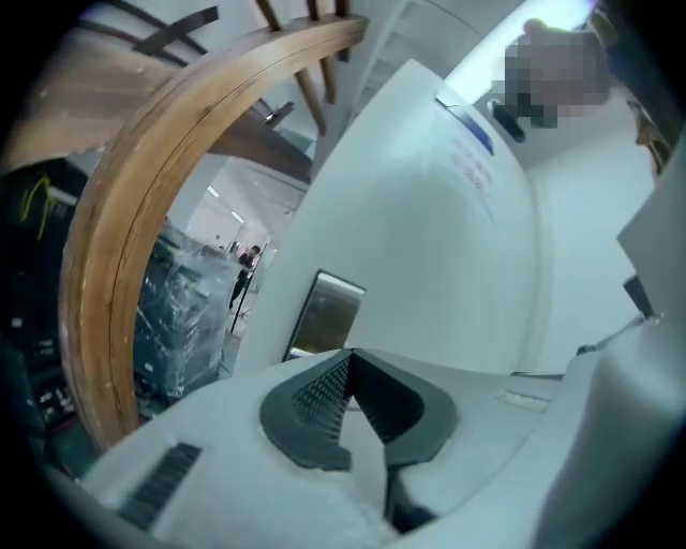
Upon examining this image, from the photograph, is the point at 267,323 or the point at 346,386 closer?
the point at 346,386

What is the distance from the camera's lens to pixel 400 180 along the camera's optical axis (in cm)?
25.2

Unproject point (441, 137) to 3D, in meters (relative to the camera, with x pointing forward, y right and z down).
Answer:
(0.298, 0.246, -0.336)

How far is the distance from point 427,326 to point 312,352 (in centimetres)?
19.3

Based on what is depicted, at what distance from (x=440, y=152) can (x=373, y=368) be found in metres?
0.442

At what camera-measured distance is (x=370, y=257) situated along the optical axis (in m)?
0.229

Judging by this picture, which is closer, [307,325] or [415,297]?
[307,325]

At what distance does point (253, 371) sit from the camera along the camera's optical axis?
0.576 ft

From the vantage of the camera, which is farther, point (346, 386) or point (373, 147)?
point (373, 147)

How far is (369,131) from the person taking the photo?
0.242 meters

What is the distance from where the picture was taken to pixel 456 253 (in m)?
0.280

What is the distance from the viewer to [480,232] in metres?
0.311

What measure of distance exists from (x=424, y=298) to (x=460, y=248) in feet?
0.461

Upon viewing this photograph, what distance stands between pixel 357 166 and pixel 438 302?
270 mm

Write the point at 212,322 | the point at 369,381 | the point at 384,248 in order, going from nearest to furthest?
the point at 369,381 < the point at 384,248 < the point at 212,322

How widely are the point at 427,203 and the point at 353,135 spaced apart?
18.0 cm

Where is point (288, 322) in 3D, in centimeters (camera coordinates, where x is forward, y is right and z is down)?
(19.2, -6.8, 6.3)

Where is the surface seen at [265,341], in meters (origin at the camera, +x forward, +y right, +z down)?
(0.183, -0.097, 0.087)

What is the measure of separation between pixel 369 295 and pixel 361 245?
72 mm

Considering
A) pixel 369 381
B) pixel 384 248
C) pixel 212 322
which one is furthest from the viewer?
pixel 212 322

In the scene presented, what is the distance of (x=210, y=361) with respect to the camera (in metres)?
0.878

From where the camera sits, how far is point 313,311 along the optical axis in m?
0.199

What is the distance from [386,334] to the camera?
0.231 metres
